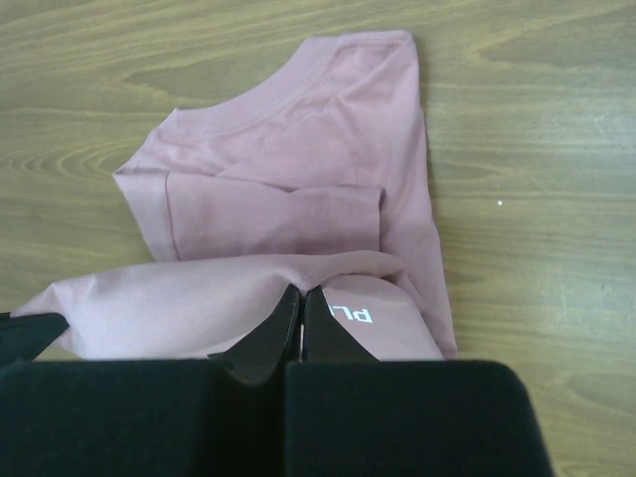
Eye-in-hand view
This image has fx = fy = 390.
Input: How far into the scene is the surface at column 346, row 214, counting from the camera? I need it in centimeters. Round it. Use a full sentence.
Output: The surface at column 346, row 214 lies at roughly 28 cm from the camera.
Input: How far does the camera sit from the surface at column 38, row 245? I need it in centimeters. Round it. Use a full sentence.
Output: From the viewpoint of this photo, the surface at column 38, row 245 is 45 cm away.
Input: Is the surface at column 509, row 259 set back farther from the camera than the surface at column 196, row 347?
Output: yes
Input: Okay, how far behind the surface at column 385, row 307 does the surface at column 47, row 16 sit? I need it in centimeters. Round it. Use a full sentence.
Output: In this image, the surface at column 47, row 16 is behind the surface at column 385, row 307 by roughly 15 cm.
